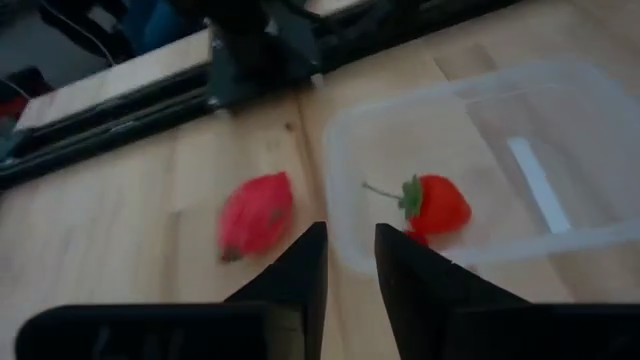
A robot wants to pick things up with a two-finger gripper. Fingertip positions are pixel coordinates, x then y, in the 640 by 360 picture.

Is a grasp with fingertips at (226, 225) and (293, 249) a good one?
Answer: Yes

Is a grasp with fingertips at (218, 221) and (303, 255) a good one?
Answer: Yes

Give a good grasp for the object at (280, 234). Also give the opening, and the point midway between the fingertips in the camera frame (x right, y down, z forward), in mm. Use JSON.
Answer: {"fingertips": [[214, 229], [299, 259]], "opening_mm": 80, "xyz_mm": [-51, 45, 242]}

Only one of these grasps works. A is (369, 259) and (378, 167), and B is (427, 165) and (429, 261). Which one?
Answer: B

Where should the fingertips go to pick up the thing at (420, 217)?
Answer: [[388, 207], [487, 210]]

